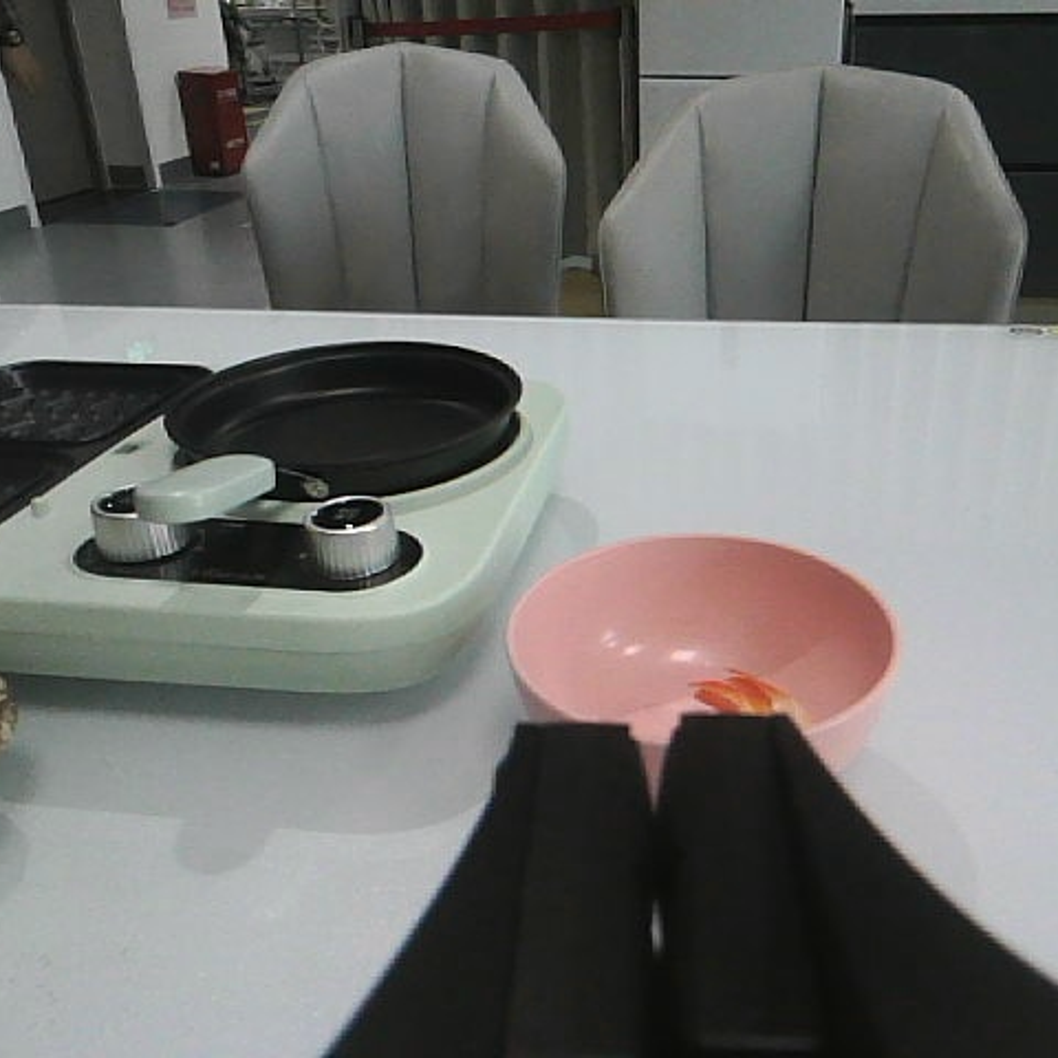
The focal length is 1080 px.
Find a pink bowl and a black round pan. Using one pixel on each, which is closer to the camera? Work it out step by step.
Pink bowl: pixel (631, 622), depth ≈ 41.9 cm
Black round pan: pixel (366, 417), depth ≈ 55.7 cm
Depths: 41.9 < 55.7
Answer: pink bowl
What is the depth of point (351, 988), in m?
0.309
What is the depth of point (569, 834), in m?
0.090
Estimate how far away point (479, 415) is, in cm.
55.3
